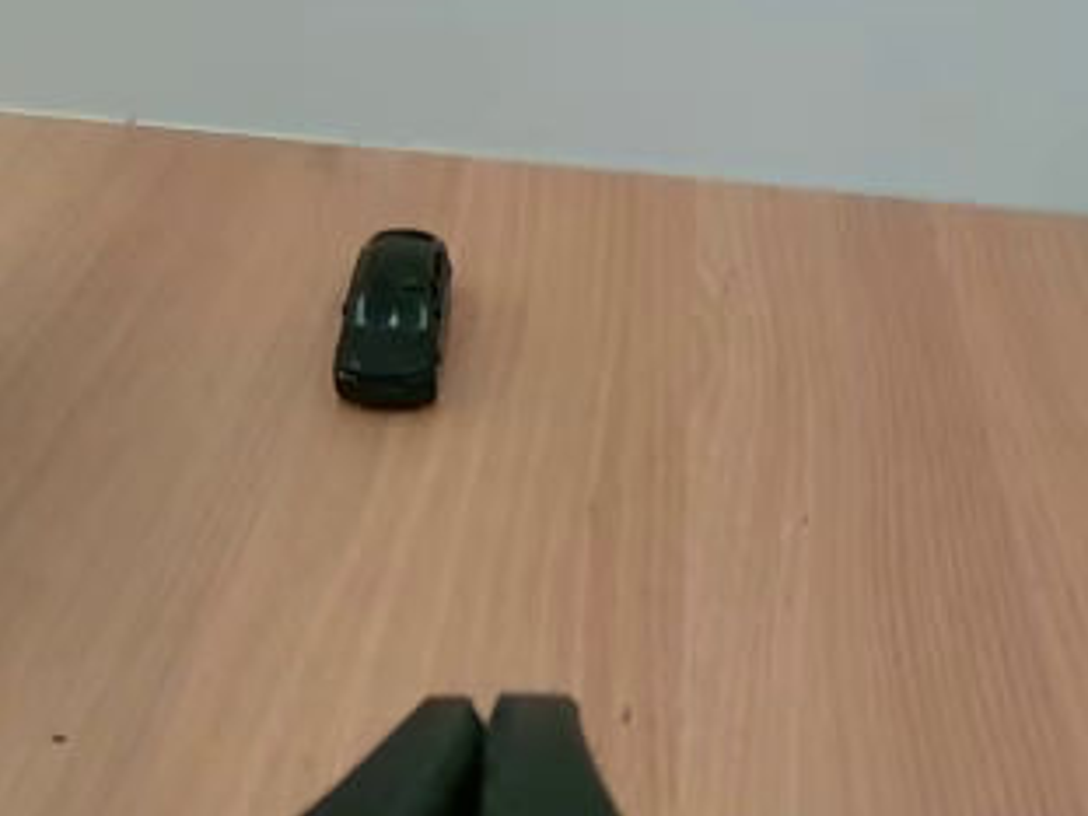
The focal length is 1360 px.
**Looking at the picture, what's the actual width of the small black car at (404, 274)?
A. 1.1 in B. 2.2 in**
A

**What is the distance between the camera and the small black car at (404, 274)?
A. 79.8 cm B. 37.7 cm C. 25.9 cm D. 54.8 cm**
B

